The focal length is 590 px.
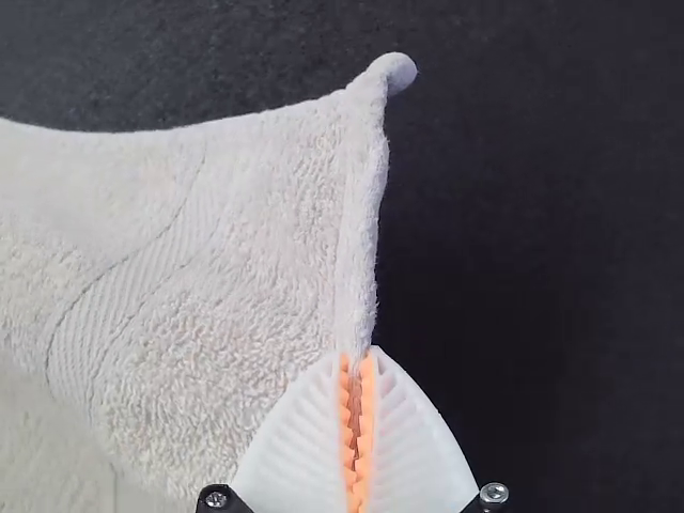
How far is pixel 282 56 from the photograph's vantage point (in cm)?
23.0

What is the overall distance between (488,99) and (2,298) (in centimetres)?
20.7

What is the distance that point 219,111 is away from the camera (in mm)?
226

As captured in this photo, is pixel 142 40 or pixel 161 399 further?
pixel 142 40

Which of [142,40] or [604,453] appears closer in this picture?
[604,453]

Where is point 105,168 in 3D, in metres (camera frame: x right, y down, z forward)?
(-0.098, -0.040, 0.215)

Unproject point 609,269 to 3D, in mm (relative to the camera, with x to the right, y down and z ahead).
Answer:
(86, 0, 178)

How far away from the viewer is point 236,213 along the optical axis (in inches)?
7.70

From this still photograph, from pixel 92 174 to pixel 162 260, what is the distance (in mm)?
57

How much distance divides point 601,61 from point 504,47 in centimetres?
4.1

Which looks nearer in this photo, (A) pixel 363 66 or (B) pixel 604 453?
(B) pixel 604 453

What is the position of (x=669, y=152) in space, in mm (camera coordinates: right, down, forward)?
(121, -44, 187)

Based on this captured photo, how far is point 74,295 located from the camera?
19.5 centimetres

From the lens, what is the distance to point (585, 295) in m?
0.177

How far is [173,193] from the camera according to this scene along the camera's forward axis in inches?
8.04

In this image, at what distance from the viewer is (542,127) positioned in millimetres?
199

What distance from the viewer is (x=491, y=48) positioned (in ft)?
0.707

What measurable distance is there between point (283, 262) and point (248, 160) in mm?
43

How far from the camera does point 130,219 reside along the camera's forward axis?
20.3 cm

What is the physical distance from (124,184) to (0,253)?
0.216 feet

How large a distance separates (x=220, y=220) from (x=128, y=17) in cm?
15.1
